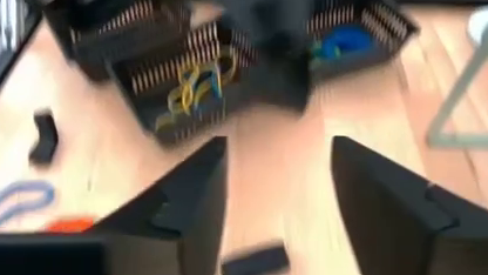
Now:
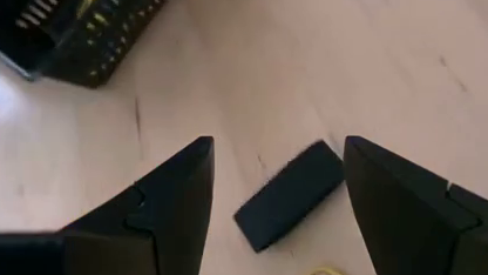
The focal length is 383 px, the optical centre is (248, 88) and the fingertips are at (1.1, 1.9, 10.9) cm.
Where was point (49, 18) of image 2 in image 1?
[150, 89]
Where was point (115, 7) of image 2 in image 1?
[204, 111]
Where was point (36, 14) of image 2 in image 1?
[145, 83]
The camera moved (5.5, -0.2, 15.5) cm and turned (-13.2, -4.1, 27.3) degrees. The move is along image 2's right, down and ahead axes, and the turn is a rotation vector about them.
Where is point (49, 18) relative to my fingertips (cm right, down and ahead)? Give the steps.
Match in image 1: (150, 89)
Lens distortion: small
Without the rotation = (150, 89) rotated by (13.2, 4.1, -27.3) degrees = (167, 42)
Shift in x = 167 − 49 = 118 px
Pixels from centre = 167 − 248 = -81 px
Depth = (focal length × move right − pixels from centre × move ahead) ÷ shift = (383 × 5.5 − (-81) × 15.5) ÷ 118 = (2106.5 − (-1255.5)) ÷ 118 = 3362 ÷ 118 = 28.5 cm
Right of the camera = (x − centre x) × depth ÷ focal length = (49 − 248) × 28.5 ÷ 383 = -14.8 cm
Down from the camera = (y − centre y) × depth ÷ focal length = (18 − 88) × 28.5 ÷ 383 = -5.2 cm
Offset = (right, down, depth) − fingertips = (-14.8, -5.2, 28.5) − (1.1, 1.9, 10.9) = (-15.9, -7.1, 17.6) cm
Would the fingertips close on that exact spot? no
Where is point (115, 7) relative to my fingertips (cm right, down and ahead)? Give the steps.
Match in image 1: (204, 111)
Lens distortion: small
Without the rotation = (204, 111) rotated by (13.2, 4.1, -27.3) degrees = (225, 37)
Shift in x = 225 − 115 = 110 px
Pixels from centre = 225 − 248 = -23 px
Depth = (focal length × move right − pixels from centre × move ahead) ÷ shift = (383 × 5.5 − (-23) × 15.5) ÷ 110 = (2106.5 − (-356.5)) ÷ 110 = 2463 ÷ 110 = 22.4 cm
Right of the camera = (x − centre x) × depth ÷ focal length = (115 − 248) × 22.4 ÷ 383 = -7.8 cm
Down from the camera = (y − centre y) × depth ÷ focal length = (7 − 88) × 22.4 ÷ 383 = -4.7 cm
Offset = (right, down, depth) − fingertips = (-7.8, -4.7, 22.4) − (1.1, 1.9, 10.9) = (-8.9, -6.6, 11.5) cm
Would the fingertips close on that exact spot? no
